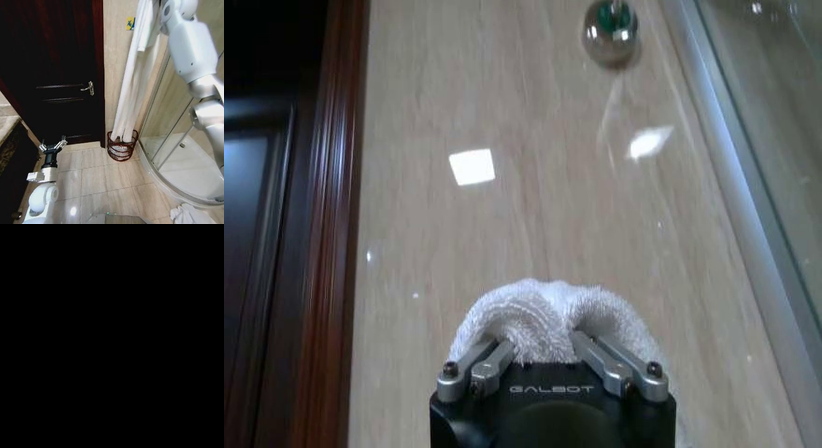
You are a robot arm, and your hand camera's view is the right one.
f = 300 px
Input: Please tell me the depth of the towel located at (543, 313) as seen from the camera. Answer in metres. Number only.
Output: 0.164
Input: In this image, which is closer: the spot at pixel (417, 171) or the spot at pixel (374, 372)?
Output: spot at pixel (374, 372)
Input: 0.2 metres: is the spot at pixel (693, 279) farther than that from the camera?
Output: Yep
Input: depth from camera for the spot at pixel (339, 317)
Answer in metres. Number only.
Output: 0.334
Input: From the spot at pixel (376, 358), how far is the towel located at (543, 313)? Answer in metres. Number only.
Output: 0.273
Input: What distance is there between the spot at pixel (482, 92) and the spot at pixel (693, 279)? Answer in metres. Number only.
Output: 0.341
